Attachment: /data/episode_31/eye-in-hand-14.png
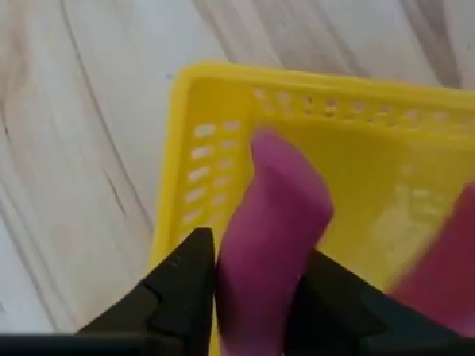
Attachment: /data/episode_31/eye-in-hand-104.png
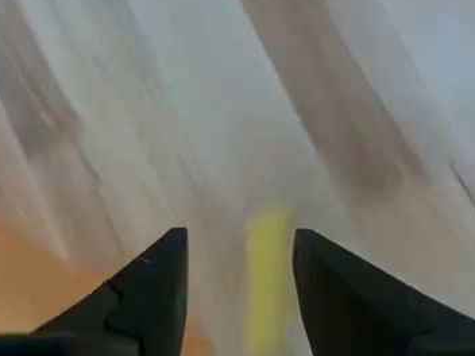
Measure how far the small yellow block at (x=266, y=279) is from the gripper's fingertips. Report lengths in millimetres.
67 mm.
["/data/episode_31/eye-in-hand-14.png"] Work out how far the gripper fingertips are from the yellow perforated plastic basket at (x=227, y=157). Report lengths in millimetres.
57 mm.
